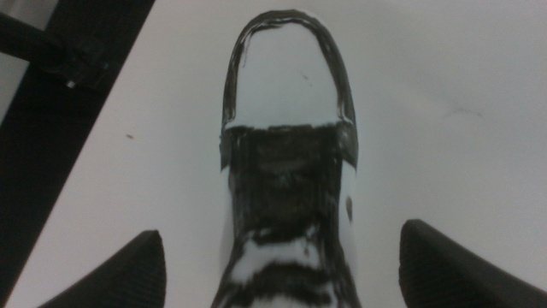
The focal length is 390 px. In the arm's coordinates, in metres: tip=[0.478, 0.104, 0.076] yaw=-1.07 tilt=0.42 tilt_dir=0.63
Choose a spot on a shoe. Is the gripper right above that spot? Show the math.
Shoe: at (286, 171)
Going straight down, the gripper lands at: (289, 249)
Offset right in the image: about 0.000 m
Offset up in the image: about 0.024 m
Image right, in the arm's axes = (cos(yaw), sin(yaw)) = (cos(-1.07), sin(-1.07)) = (0.480, -0.877)
Image up, in the arm's axes = (-sin(yaw), cos(yaw)) = (0.877, 0.480)
Move = offset right * image right + offset up * image up = 0.000 * (0.480, -0.877) + 0.024 * (0.877, 0.480) = (0.021, 0.012) m
Goal = tip + move = (0.478, 0.104) + (0.021, 0.012) = (0.499, 0.116) m
Length of the move = sqrt(0.021^2 + 0.012^2) = 0.024 m
Lined up (within 0.02 m)? 0.024 >= 0.02, so no
